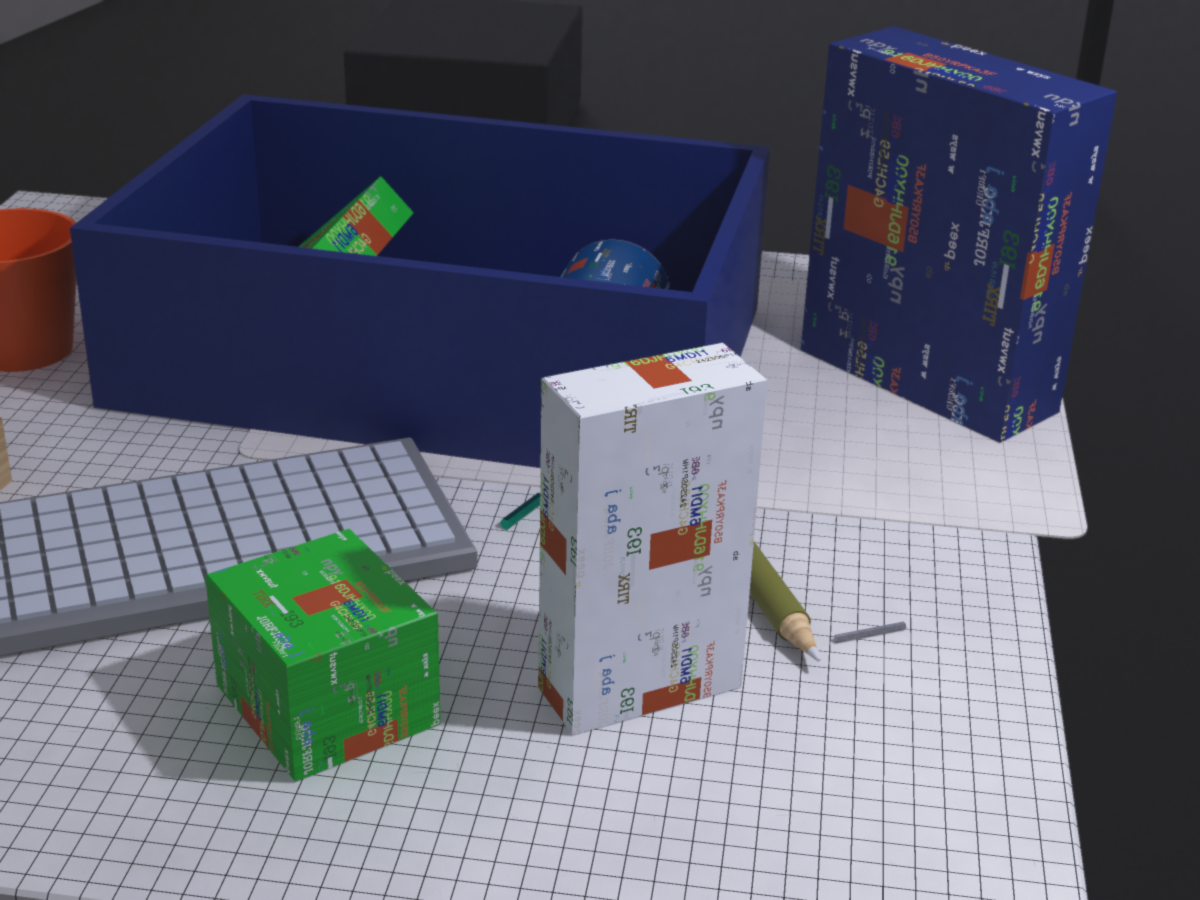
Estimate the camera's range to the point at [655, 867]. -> The point at [655, 867] sits 73.8 centimeters from the camera.
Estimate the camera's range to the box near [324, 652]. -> The box near [324, 652] sits 75.6 centimeters from the camera.
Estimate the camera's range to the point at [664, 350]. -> The point at [664, 350] sits 97.1 centimeters from the camera.
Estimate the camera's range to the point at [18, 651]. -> The point at [18, 651] sits 85.2 centimeters from the camera.
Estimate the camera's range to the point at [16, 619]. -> The point at [16, 619] sits 85.6 centimeters from the camera.
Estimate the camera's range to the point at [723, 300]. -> The point at [723, 300] sits 102.4 centimeters from the camera.
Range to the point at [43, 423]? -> The camera is separated from the point at [43, 423] by 106.0 centimeters.
